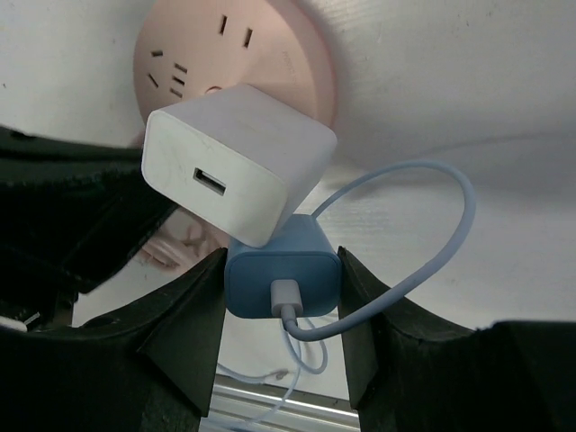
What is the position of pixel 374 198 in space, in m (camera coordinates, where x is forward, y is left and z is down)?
(0.189, -0.043, -0.008)

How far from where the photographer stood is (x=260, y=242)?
0.12 metres

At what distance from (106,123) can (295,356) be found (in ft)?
0.71

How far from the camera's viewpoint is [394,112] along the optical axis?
0.17m

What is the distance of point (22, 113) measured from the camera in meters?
0.27

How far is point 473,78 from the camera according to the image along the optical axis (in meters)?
0.15

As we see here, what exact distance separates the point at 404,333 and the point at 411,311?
1.9 cm

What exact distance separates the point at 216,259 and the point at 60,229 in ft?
0.26

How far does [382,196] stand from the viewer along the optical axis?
0.19 meters

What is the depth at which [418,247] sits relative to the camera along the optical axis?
0.19 m

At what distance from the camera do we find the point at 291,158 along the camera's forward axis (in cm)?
11.6

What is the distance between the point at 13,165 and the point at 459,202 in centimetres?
19.6

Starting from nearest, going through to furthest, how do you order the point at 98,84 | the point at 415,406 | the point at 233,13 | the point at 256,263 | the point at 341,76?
the point at 415,406 < the point at 256,263 < the point at 233,13 < the point at 341,76 < the point at 98,84

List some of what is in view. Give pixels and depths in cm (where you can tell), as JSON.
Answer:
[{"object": "plug", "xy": [284, 270], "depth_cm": 12.4}, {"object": "white cable", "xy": [460, 231]}]

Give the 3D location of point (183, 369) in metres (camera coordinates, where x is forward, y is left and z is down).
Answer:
(0.087, 0.028, 0.039)

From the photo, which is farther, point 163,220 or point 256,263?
point 163,220

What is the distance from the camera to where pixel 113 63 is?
21.2 cm

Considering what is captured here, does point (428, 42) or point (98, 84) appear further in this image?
point (98, 84)
